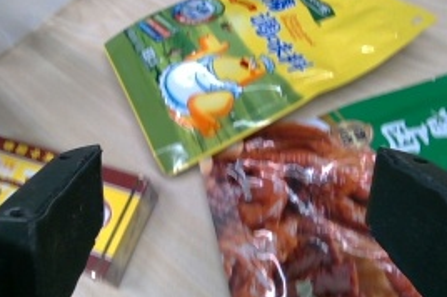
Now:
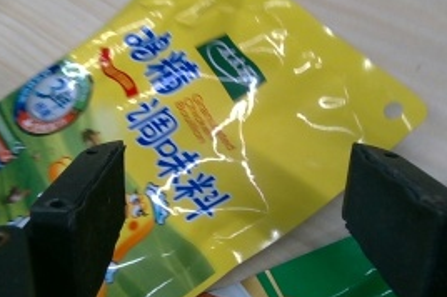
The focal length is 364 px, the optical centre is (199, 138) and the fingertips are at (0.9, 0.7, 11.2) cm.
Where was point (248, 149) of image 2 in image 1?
[324, 44]
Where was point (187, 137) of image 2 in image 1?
[286, 35]
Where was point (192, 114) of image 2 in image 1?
[290, 24]
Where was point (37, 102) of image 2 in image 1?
[188, 11]
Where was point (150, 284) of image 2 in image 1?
[261, 103]
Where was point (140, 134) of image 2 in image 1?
[258, 29]
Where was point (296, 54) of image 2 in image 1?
[355, 2]
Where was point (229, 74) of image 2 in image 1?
[313, 8]
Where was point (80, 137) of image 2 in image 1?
[220, 27]
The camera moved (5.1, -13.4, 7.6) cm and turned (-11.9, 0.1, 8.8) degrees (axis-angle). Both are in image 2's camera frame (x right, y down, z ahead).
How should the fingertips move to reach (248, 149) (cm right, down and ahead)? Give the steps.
In image 1: (324, 44)
Lens distortion: small
With the camera's turn undone = (324, 44) rotated by (11.9, -0.1, -8.8) degrees = (311, -63)
Parallax in y = -63 - 149 = -212 px
Pixels from centre = -63 - 138 = -201 px
Depth = (focal length * move down - pixels from centre * move ahead) / parallax = (364 * (-13.4) - (-201) * 7.6) / (-212) = (-4877.6 - (-1527.6)) / (-212) = -3350 / (-212) = 15.8 cm
Right of the camera = (x - centre x) * depth / focal length = (248 - 199) * 15.8 / 364 = 2.1 cm
Down from the camera = (y - centre y) * depth / focal length = (149 - 138) * 15.8 / 364 = 0.5 cm
Offset = (right, down, depth) - fingertips = (2.1, 0.5, 15.8) - (0.9, 0.7, 11.2) = (1.2, -0.2, 4.6) cm
Would closing now pinch that exact spot? no
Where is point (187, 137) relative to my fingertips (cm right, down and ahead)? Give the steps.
In image 1: (286, 35)
Lens distortion: small
With the camera's turn undone = (286, 35) rotated by (11.9, -0.1, -8.8) degrees = (269, -66)
Parallax in y = -66 - 137 = -203 px
Pixels from centre = -66 - 138 = -204 px
Depth = (focal length * move down - pixels from centre * move ahead) / parallax = (364 * (-13.4) - (-204) * 7.6) / (-203) = (-4877.6 - (-1550.4)) / (-203) = -3327.2 / (-203) = 16.4 cm
Right of the camera = (x - centre x) * depth / focal length = (187 - 199) * 16.4 / 364 = -0.5 cm
Down from the camera = (y - centre y) * depth / focal length = (137 - 138) * 16.4 / 364 = 0.0 cm
Offset = (right, down, depth) - fingertips = (-0.5, 0.0, 16.4) - (0.9, 0.7, 11.2) = (-1.4, -0.7, 5.2) cm
Would closing now pinch that exact spot? no
